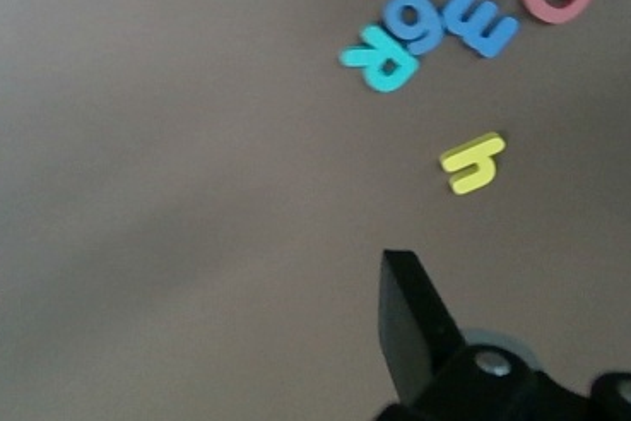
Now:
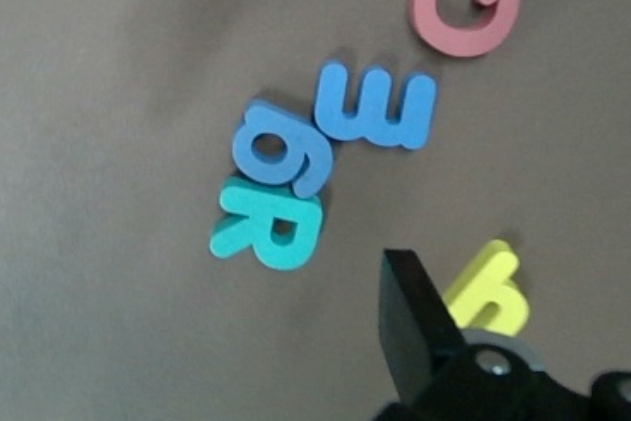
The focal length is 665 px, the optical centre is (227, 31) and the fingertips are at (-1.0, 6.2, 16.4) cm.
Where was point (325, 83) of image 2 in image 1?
out of view
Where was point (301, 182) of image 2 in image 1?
[415, 44]
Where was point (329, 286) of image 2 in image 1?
[392, 112]
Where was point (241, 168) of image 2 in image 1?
[385, 19]
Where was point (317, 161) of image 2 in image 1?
[431, 37]
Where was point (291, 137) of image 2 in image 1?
[424, 16]
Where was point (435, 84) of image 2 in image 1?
[517, 26]
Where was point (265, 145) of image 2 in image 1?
[407, 13]
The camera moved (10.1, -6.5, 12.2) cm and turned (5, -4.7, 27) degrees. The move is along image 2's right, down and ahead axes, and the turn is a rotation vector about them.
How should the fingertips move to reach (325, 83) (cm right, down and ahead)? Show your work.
Match in image 1: out of view, so can't triangulate
Depth ≈ 20.9 cm
Right of the camera = (x - centre x) × depth / focal length = (325 - 227) × 20.9 / 665 = 3.1 cm
Down from the camera = (y - centre y) × depth / focal length = (83 - 31) × 20.9 / 665 = 1.6 cm
From the fingertips = (right, down, depth) - fingertips = (3.1, 1.6, 20.9) - (-1.0, 6.2, 16.4) = (4.1, -4.6, 4.5) cm
Between the fingers? no
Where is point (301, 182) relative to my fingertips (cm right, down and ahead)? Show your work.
Match in image 1: (415, 44)
Lens distortion: small
Corrected for the turn = (415, 44) rotated by (-5, 4.7, -27) degrees = (472, -1)
Parallax in y = -1 - 182 = -183 px
Pixels from centre = -1 - 31 = -32 px
Depth = (focal length × move down - pixels from centre × move ahead) / parallax = (665 × (-6.5) - (-32) × 12.2) / (-183) = (-4322.5 - (-390.4)) / (-183) = -3932.1 / (-183) = 21.5 cm
Right of the camera = (x - centre x) × depth / focal length = (301 - 227) × 21.5 / 665 = 2.4 cm
Down from the camera = (y - centre y) × depth / focal length = (182 - 31) × 21.5 / 665 = 4.9 cm
From the fingertips = (right, down, depth) - fingertips = (2.4, 4.9, 21.5) - (-1.0, 6.2, 16.4) = (3.4, -1.3, 5.1) cm
Between the fingers? no
